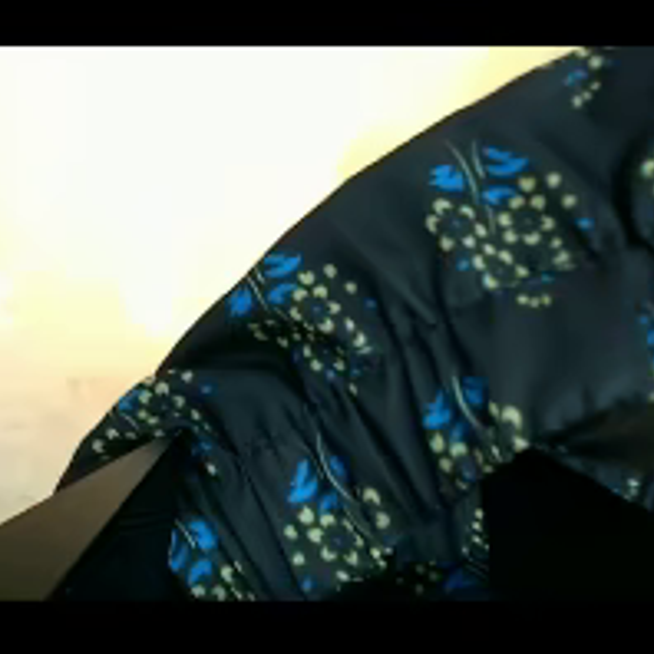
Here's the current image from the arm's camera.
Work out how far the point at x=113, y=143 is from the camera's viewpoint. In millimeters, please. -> 163 millimeters
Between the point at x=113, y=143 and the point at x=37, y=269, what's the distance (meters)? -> 0.03 meters
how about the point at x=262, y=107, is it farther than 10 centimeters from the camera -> Yes
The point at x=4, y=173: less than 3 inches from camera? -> No
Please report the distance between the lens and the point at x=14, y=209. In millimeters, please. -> 164 millimeters
